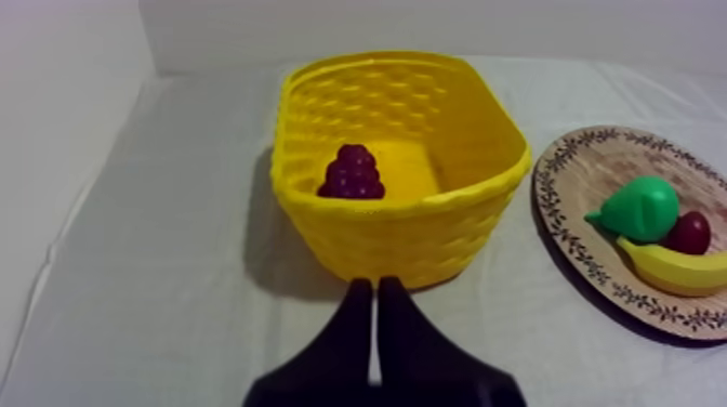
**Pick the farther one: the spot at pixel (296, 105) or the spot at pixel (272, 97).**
the spot at pixel (272, 97)

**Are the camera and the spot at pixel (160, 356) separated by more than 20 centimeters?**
yes

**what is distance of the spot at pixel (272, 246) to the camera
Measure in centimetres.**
about 38.3 centimeters

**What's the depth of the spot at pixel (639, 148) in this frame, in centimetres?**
about 46.4 centimeters

